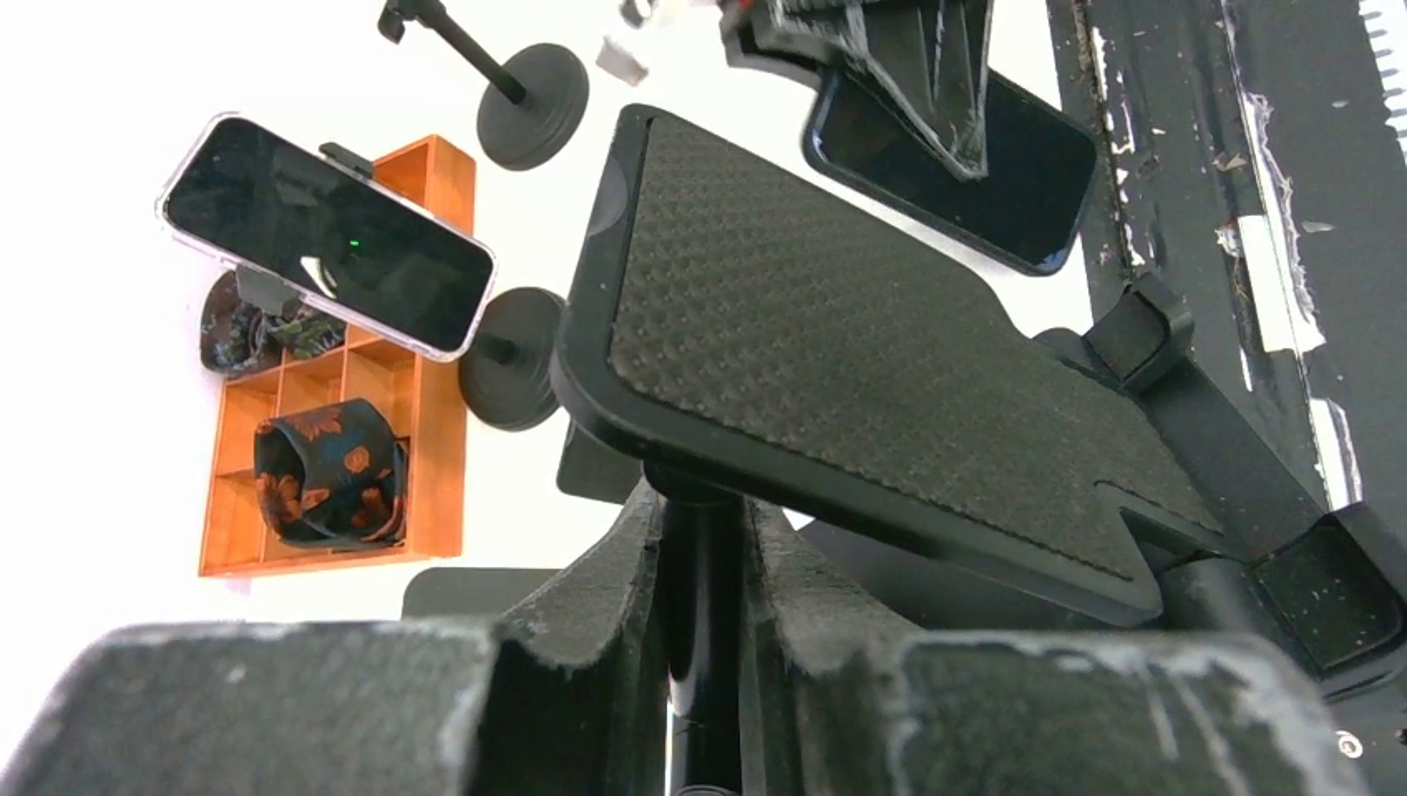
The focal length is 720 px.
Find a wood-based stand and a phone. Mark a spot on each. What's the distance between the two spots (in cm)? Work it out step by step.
Wood-based stand: at (374, 372), depth ≈ 59.8 cm
Phone: at (261, 203), depth ≈ 34.3 cm
Gap across the image ≈ 9.8 cm
Depth gap = 59.8 - 34.3 = 25.5 cm
Straight-line distance = √(gap across the image² + depth gap²) = √(9.8² + 25.5²) = 27.3 cm
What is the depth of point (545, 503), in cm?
51.4
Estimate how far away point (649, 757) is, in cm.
7.7
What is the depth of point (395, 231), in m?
0.380
